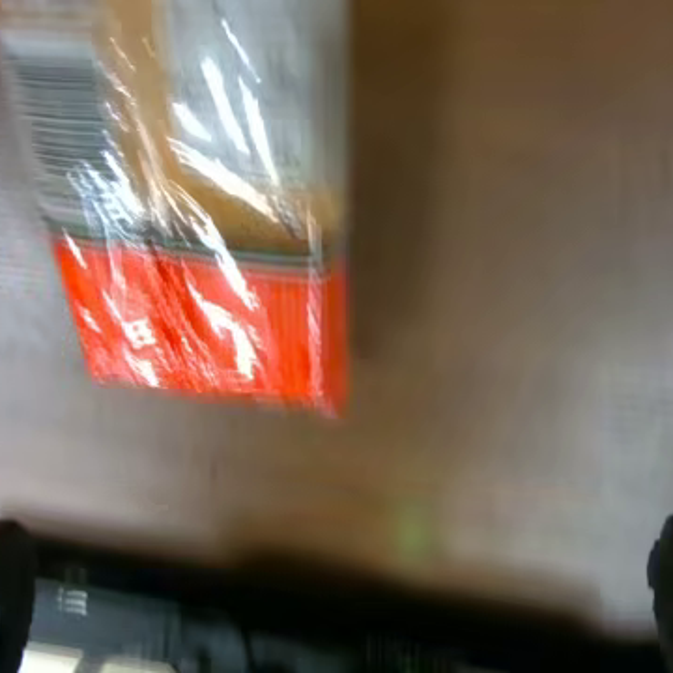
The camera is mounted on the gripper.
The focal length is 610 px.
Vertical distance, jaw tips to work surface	11 centimetres
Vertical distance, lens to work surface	16 centimetres
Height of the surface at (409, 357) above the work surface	0 centimetres
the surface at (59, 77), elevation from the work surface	3 centimetres
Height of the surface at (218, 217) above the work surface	3 centimetres
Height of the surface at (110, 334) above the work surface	3 centimetres
